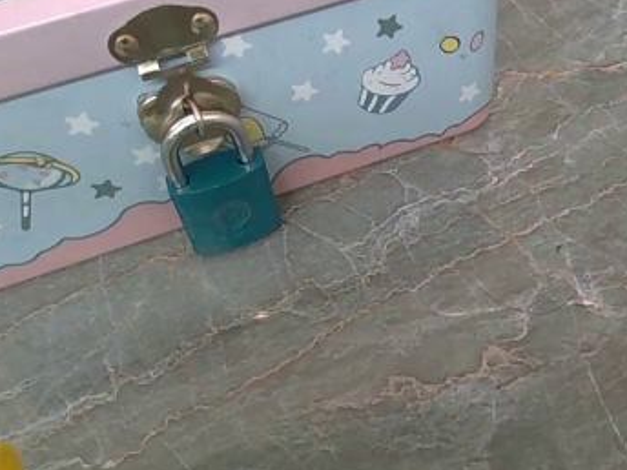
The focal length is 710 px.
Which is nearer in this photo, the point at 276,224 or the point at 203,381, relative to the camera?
the point at 203,381

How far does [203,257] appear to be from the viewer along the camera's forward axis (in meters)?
0.20

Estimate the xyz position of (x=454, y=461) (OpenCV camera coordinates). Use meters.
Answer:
(0.030, 0.049, 0.152)

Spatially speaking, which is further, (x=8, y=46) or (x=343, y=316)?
(x=343, y=316)

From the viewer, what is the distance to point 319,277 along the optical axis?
18.5 cm

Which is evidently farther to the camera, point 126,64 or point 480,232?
point 480,232

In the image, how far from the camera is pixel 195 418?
168mm

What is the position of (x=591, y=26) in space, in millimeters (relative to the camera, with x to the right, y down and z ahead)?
(93, -70, 229)

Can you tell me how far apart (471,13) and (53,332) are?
0.434 ft

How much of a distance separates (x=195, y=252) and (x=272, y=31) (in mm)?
67

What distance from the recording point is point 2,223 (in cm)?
18.0

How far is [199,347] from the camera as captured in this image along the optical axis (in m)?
0.18

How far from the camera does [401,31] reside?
0.17 meters

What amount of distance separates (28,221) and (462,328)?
0.11 meters

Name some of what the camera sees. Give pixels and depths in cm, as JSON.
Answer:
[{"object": "padlock", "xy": [221, 195], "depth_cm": 17.8}]

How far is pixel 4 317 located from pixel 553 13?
0.19 metres

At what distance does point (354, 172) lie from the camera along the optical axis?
0.676 feet

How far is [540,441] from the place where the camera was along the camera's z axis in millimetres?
152
